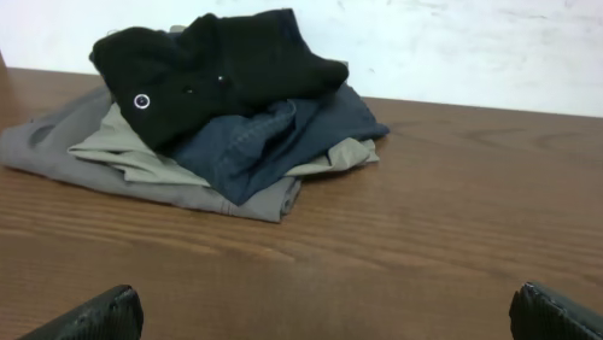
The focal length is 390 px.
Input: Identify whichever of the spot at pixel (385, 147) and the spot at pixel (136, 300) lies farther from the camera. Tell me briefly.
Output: The more distant is the spot at pixel (385, 147).
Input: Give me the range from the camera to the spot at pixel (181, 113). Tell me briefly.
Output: Roughly 35.8 cm.
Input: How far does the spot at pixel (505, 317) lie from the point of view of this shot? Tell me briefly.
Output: The depth is 27.7 cm.
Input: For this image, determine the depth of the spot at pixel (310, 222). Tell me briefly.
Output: 36.2 cm or so.
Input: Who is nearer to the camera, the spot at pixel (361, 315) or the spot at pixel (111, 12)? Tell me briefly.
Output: That's the spot at pixel (361, 315).
